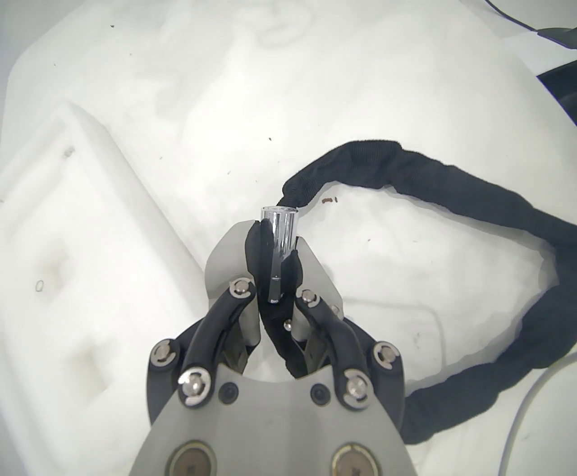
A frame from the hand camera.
What distance is the lock near [451, 175] from the camera at? Answer in cm. Tell me briefly.
=> About 13.5cm from the camera.
distance camera the spot at [157, 31]
Answer in cm. Tell me briefly.
=> Approximately 25.2cm.
Are the camera and the chrome cylinder near [282, 234] more than 16cm apart? Answer yes or no.
=> no
Assess if the spot at [52, 160] is at a larger distance from the camera than the spot at [93, 433]. Answer yes or no.
=> yes
What distance is the spot at [238, 324] from the camera at? Answer in cm. Tell me briefly.
=> About 8.1cm.
Is the spot at [64, 183] nearer than 37cm to the camera or not? Answer yes or no.
=> yes
